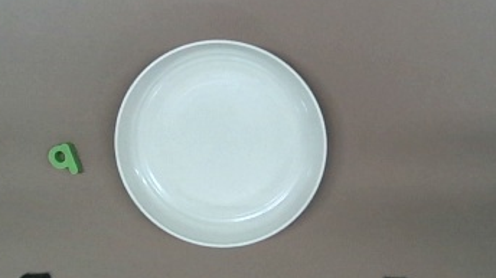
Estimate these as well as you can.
Width-wise, the beige plate comes in at 0.199 meters.
